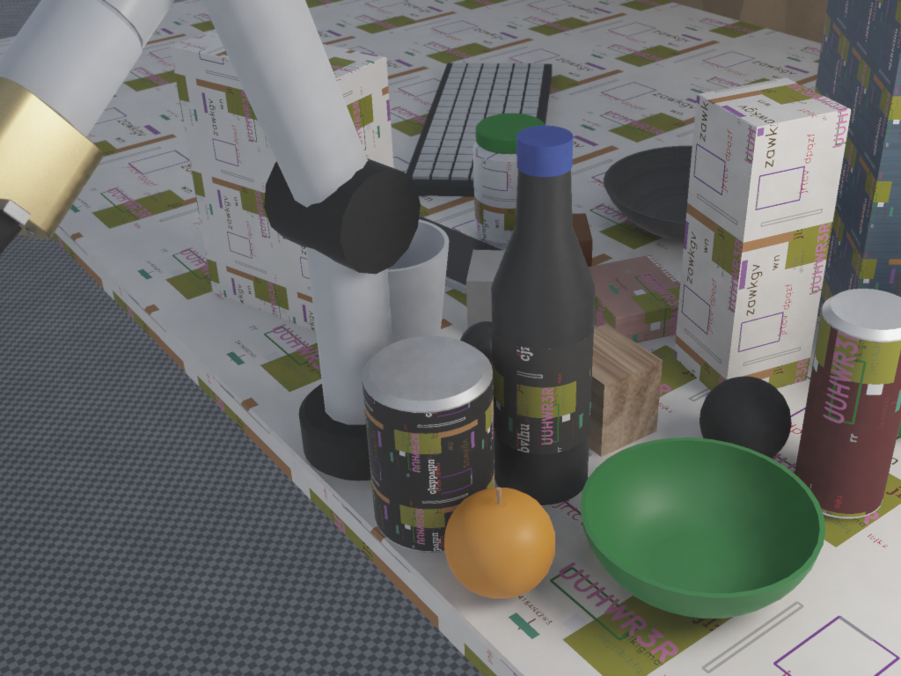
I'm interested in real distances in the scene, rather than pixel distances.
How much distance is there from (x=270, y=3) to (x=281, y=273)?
1.143 ft

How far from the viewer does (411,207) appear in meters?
0.648

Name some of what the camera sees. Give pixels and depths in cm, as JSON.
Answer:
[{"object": "bowl", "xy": [701, 525], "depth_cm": 66.3}, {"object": "box", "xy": [758, 230], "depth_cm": 70.6}]

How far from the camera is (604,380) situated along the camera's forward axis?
70.2 centimetres

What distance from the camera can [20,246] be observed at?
95.72 inches

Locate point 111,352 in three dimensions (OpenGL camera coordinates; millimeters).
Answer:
(-625, -27, -2049)

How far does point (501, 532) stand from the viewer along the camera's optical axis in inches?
23.36

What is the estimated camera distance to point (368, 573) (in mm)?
1540

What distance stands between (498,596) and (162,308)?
436mm

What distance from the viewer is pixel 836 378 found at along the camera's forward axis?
622 mm

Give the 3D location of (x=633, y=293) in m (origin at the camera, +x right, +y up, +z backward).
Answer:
(0.140, 0.034, -0.855)

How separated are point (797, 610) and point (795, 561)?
0.027 meters

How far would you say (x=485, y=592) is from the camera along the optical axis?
1.983 ft

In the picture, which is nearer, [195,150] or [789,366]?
[789,366]

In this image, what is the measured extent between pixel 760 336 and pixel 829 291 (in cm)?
11.6

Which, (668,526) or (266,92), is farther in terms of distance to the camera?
(668,526)

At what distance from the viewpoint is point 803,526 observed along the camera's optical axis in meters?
0.623

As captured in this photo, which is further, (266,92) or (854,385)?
(854,385)
